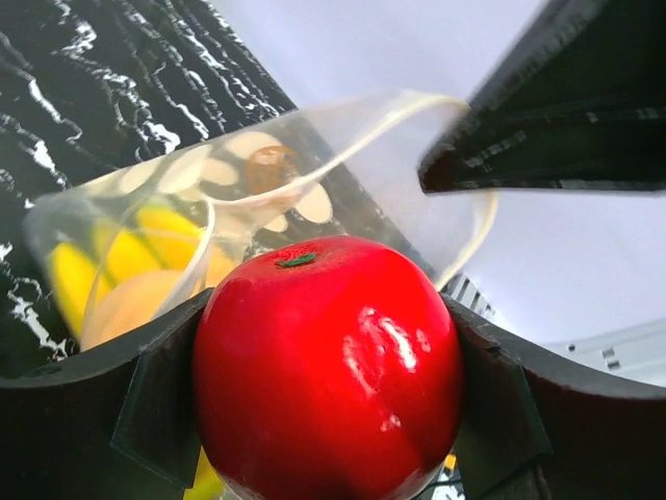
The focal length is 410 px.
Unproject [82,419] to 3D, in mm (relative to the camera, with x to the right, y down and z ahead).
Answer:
(-42, 28, 67)

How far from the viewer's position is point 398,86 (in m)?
0.616

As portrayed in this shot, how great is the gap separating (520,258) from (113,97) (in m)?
0.601

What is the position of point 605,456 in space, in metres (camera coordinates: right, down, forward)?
(0.041, 0.031, 0.060)

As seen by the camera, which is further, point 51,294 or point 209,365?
point 51,294

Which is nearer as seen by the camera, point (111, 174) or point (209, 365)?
point (209, 365)

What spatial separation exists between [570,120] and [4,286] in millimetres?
345

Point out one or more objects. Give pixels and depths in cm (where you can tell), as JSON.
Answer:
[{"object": "red fruit", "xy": [328, 365], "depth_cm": 8.3}, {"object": "yellow bananas", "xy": [105, 267]}]

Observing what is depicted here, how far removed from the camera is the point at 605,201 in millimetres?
559

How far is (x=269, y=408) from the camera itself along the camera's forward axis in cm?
8.4

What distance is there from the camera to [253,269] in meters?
0.111

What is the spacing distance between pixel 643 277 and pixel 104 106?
2.366 feet

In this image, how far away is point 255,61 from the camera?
63.3 centimetres

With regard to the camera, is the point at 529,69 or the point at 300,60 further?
the point at 300,60

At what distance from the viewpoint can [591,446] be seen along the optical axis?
63mm

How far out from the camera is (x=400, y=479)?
88 millimetres

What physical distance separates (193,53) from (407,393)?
585mm

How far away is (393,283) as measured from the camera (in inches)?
3.90
